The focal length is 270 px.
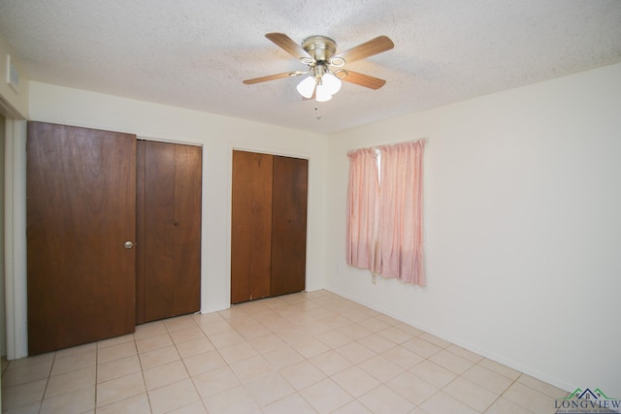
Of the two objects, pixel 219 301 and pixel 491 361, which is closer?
pixel 491 361

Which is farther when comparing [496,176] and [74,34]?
[496,176]

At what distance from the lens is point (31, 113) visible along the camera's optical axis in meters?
2.42

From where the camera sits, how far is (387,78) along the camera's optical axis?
2.21 meters

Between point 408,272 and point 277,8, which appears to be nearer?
point 277,8

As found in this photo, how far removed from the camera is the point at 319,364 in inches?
92.7

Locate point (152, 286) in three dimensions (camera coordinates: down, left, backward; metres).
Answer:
(0.89, 1.76, -3.06)

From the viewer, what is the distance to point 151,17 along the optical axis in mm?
1521

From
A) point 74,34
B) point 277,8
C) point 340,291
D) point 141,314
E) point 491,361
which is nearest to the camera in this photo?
point 277,8

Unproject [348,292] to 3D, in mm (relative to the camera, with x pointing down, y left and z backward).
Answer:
(1238, -556, -3967)

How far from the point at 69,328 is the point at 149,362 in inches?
34.8

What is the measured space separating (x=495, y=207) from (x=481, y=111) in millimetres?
903

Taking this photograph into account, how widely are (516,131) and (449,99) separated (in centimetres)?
65

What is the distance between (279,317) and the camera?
10.7 ft

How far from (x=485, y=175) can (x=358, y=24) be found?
1842 mm

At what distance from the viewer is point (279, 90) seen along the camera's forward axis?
2484mm

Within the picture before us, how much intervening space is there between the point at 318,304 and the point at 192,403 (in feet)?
6.73

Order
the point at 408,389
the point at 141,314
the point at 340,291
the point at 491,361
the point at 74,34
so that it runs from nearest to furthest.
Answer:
the point at 74,34 < the point at 408,389 < the point at 491,361 < the point at 141,314 < the point at 340,291

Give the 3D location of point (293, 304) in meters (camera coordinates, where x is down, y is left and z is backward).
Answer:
(1.32, 0.23, -3.68)

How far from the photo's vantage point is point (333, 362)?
2391 millimetres

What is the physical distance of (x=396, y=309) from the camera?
330 cm

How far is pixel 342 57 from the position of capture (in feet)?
5.23

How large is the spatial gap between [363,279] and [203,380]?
7.44ft
